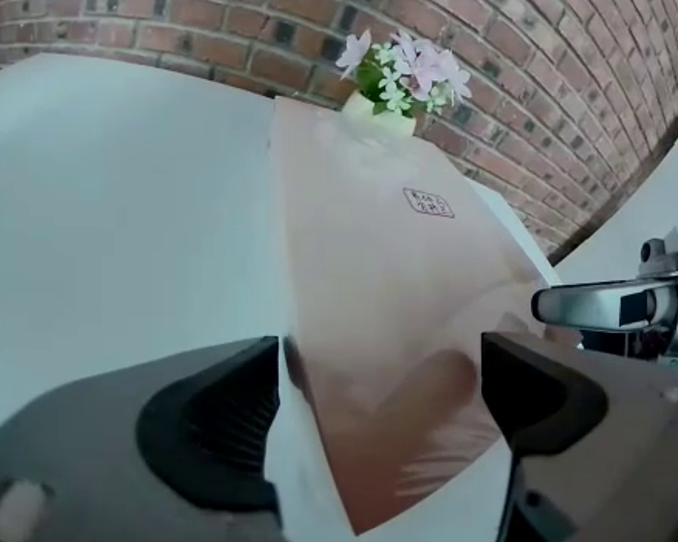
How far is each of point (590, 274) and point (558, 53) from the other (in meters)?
0.761

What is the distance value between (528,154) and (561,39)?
27.9cm

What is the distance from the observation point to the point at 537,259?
336mm

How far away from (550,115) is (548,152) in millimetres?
109

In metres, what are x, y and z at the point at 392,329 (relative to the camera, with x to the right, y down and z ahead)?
(0.025, 0.029, 0.111)

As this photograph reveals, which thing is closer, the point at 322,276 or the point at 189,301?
the point at 322,276

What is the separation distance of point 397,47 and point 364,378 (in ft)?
1.076

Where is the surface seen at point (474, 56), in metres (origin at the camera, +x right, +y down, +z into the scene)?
(0.231, -0.375, 0.259)

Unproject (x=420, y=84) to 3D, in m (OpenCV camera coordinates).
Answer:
(0.089, -0.215, 0.206)

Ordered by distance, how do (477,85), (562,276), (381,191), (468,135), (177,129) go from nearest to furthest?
(381,191), (177,129), (477,85), (468,135), (562,276)

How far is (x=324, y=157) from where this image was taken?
0.161 m

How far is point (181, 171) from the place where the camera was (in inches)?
7.47

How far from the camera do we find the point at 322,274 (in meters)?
0.117

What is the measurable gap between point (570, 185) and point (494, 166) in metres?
0.325

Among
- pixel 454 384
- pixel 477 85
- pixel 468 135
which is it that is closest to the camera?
pixel 454 384

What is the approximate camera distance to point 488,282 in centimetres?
13.6

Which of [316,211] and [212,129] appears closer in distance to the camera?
[316,211]

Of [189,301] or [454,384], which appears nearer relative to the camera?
[454,384]

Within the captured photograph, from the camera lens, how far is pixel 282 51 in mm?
285

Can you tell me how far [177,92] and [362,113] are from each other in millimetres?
287

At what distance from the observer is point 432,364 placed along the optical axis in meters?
0.107

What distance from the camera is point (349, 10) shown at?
22.6 centimetres

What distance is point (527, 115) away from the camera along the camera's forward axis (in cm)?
33.2
